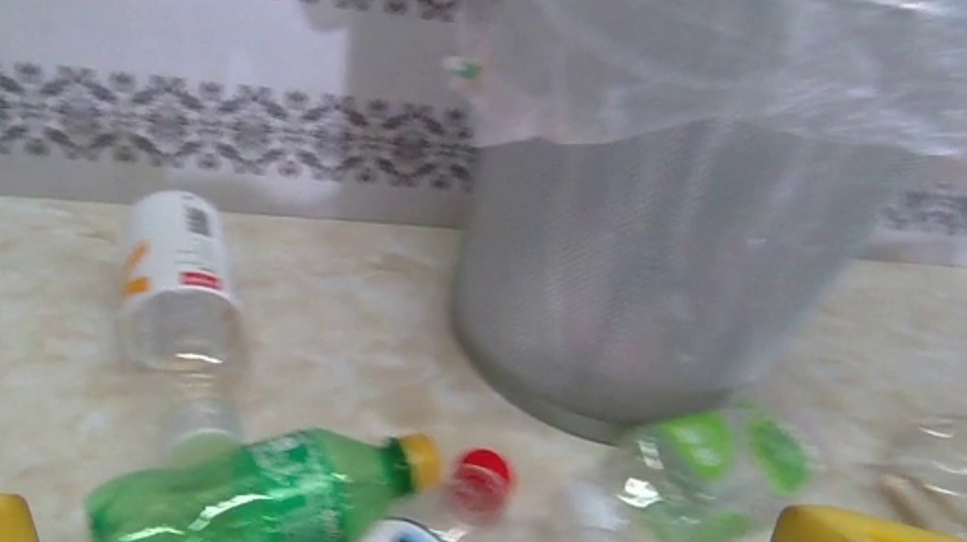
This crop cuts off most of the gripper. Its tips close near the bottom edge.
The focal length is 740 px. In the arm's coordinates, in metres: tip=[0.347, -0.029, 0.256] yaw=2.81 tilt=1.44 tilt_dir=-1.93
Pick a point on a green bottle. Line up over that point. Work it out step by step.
Green bottle: pixel (229, 526)
Where the gripper would land: below the image
Offset right in the image ≈ -0.035 m
Offset up in the image ≈ 0.134 m
Image right, in the arm's axes = (cos(yaw), sin(yaw)) = (cos(2.81), sin(2.81)) = (-0.946, 0.326)
Image up, in the arm's axes = (-sin(yaw), cos(yaw)) = (-0.326, -0.946)
Move = offset right × image right + offset up × image up = -0.035 × (-0.946, 0.326) + 0.134 × (-0.326, -0.946) = (-0.011, -0.138) m
Goal = tip + move = (0.347, -0.029) + (-0.011, -0.138) = (0.336, -0.167) m
Length of the move = √((-0.011)² + (-0.138)²) = 0.138 m
Already lined up (within 0.02 m)? 0.138 ≥ 0.02, so no
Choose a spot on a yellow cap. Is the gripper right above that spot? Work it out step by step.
Yellow cap: pixel (419, 449)
Where the gripper would land: below the image
Offset right in the image ≈ 0.047 m
Offset up in the image ≈ 0.193 m
Image right, in the arm's axes = (cos(yaw), sin(yaw)) = (cos(2.81), sin(2.81)) = (-0.946, 0.326)
Image up, in the arm's axes = (-sin(yaw), cos(yaw)) = (-0.326, -0.946)
Move = offset right × image right + offset up × image up = 0.047 × (-0.946, 0.326) + 0.193 × (-0.326, -0.946) = (-0.107, -0.167) m
Goal = tip + move = (0.347, -0.029) + (-0.107, -0.167) = (0.240, -0.196) m
Length of the move = √((-0.107)² + (-0.167)²) = 0.198 m
Lined up (within 0.02 m)? 0.198 ≥ 0.02, so no
